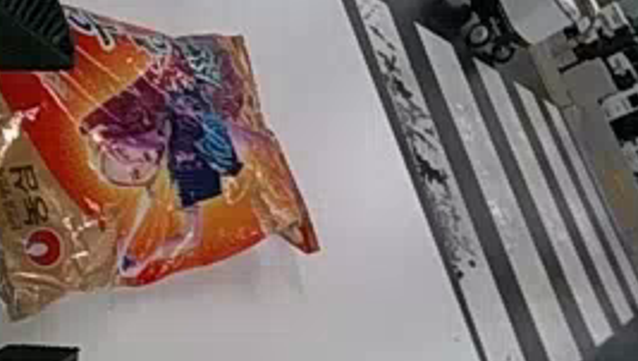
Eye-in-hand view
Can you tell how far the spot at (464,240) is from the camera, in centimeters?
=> Its depth is about 260.0 centimeters.
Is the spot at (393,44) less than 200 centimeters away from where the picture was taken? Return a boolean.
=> false
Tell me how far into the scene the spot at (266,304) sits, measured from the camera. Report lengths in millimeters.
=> I'd say 341 millimeters.
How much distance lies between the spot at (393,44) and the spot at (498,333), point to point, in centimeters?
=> About 160.0 centimeters, straight-line.
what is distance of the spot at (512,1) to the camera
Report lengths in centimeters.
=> Maybe 403.2 centimeters.
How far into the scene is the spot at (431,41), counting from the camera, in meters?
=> The camera is 3.520 meters from the spot at (431,41).
